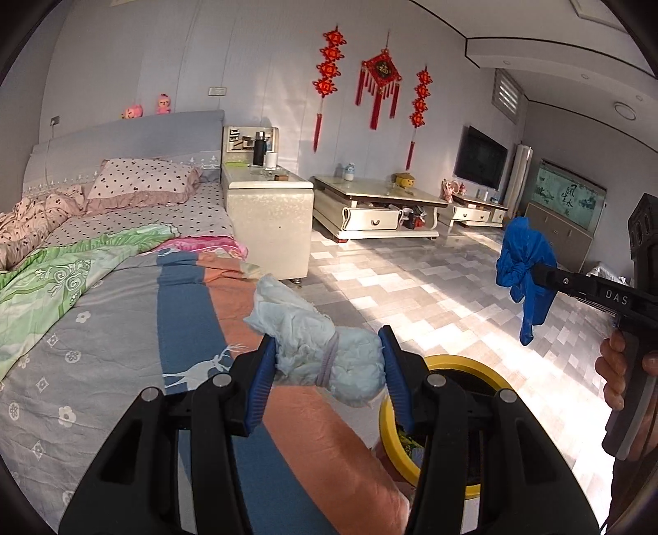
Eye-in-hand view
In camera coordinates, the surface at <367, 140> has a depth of 2.46 metres.
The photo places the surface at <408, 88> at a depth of 2.29 metres.
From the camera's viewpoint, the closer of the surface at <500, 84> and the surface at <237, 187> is the surface at <237, 187>.
